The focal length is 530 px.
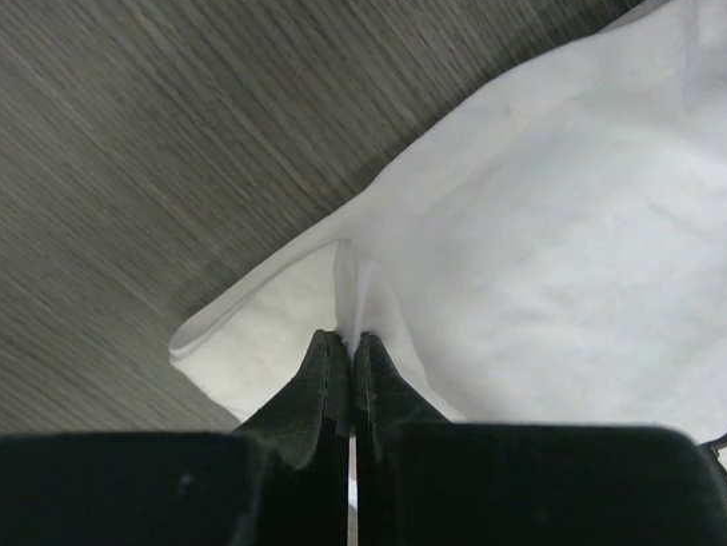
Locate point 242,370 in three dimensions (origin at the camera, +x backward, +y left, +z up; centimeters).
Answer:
(-18.7, 4.4, -3.5)

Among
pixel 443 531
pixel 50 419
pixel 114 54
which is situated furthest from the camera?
pixel 50 419

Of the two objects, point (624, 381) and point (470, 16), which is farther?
point (624, 381)

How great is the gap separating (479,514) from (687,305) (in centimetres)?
21.7

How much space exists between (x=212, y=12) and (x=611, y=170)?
0.140 metres

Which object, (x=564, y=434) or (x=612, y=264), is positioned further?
(x=612, y=264)

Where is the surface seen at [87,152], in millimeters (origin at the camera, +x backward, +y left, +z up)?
(-157, 83, 36)

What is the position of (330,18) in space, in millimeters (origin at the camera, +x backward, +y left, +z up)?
(-155, 10, 75)

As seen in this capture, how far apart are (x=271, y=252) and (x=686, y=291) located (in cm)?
16.3

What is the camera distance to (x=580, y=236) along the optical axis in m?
0.192

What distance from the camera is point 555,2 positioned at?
0.535 feet

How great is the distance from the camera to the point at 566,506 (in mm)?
31

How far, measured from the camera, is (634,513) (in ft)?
0.102

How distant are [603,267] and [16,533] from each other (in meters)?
0.201

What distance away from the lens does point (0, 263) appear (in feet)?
0.538

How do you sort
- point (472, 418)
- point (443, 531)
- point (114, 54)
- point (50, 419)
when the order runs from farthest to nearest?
point (472, 418) > point (50, 419) > point (114, 54) > point (443, 531)

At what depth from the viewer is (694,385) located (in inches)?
8.78

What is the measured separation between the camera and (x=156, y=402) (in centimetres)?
18.9

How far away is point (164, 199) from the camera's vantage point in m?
0.165

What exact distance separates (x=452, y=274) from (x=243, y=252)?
7.4 cm

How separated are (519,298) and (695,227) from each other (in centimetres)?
7.2

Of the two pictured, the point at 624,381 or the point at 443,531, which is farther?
the point at 624,381

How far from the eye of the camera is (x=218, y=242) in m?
0.173
